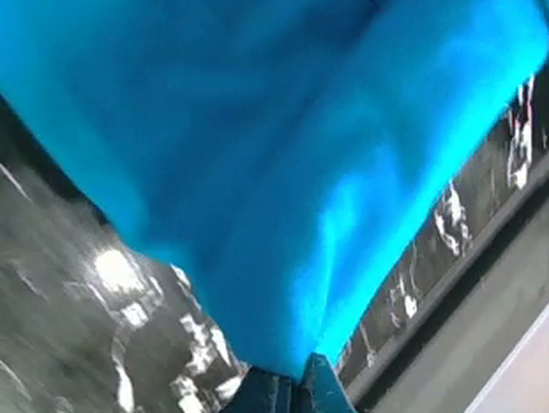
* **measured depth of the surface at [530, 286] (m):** 0.469
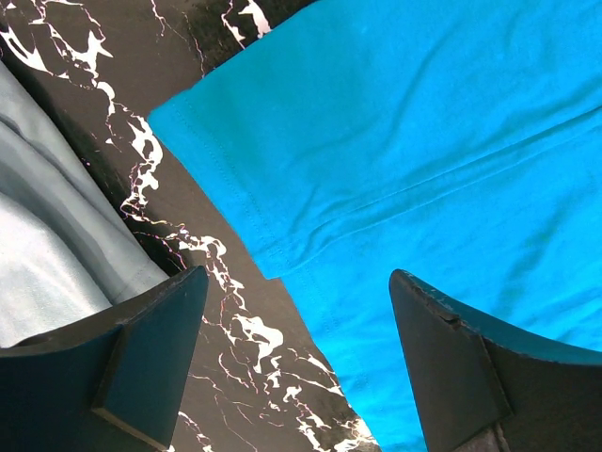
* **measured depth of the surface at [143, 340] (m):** 0.091
